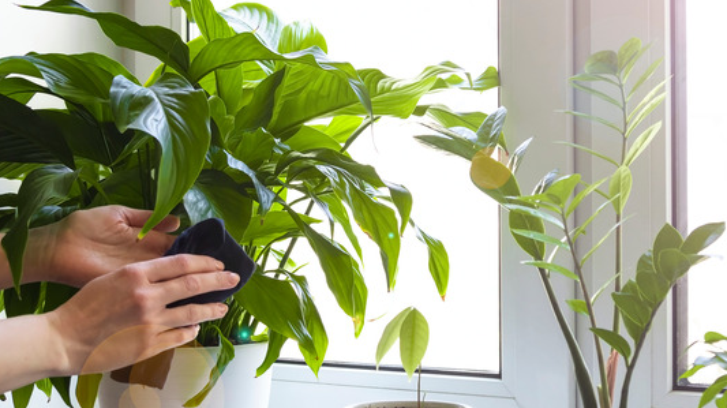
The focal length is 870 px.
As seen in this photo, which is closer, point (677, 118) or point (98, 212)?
point (98, 212)

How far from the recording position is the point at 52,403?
151cm

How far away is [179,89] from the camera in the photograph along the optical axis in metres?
0.86

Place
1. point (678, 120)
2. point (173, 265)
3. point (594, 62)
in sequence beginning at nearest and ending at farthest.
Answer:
point (173, 265) < point (594, 62) < point (678, 120)

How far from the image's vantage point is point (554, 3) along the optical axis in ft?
3.89

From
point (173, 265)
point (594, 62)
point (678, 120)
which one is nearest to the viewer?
point (173, 265)

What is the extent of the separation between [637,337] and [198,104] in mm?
497

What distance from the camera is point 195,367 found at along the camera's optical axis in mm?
1065

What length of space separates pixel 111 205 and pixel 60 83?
0.48ft

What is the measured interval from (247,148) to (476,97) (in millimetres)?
436

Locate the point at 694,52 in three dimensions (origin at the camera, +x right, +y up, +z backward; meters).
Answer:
(0.44, 0.20, -1.14)

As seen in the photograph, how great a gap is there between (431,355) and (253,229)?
428mm

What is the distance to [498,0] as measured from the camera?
1.27m

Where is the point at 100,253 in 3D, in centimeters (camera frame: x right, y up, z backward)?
(-29, -5, -96)

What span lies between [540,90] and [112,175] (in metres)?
0.58

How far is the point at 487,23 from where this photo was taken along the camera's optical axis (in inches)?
51.7

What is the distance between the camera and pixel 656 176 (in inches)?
43.8

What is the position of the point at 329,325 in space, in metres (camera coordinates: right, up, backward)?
(-0.06, -0.20, -1.46)

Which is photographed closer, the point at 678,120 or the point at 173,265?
the point at 173,265

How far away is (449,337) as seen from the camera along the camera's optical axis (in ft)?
4.38

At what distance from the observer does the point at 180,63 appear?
0.95 metres

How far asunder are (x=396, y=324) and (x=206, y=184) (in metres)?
0.30

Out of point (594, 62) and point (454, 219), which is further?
point (454, 219)
